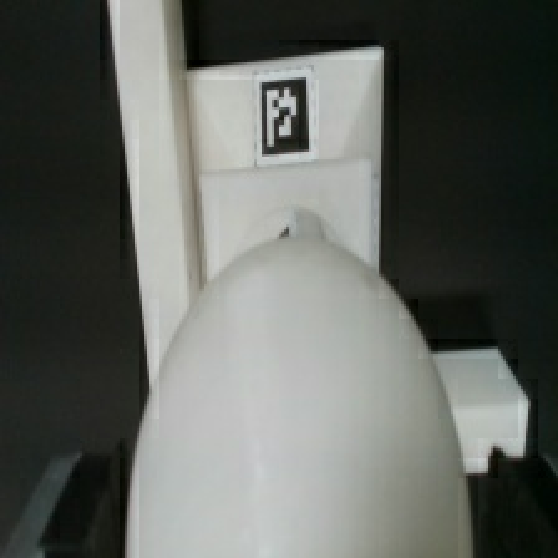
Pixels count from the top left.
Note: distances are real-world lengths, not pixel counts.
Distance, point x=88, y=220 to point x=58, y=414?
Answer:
6.8 cm
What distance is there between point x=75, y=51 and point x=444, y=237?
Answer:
17.9 cm
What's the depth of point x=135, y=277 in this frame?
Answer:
19.9 cm
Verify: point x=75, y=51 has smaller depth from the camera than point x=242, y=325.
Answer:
no
